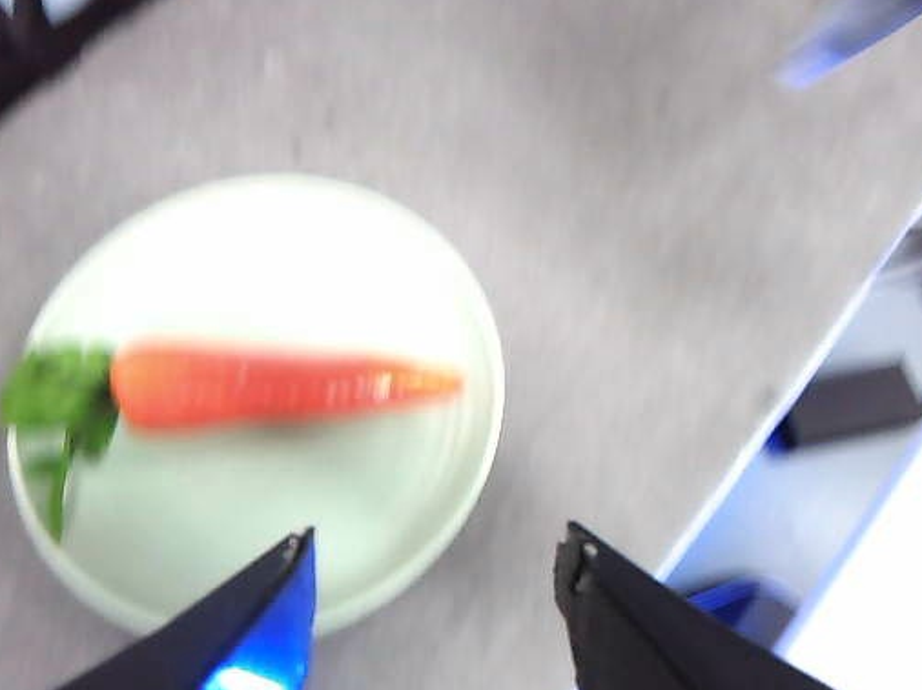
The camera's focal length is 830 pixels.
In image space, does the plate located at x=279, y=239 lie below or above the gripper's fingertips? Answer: above
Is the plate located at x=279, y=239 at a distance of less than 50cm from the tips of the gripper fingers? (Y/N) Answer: Y
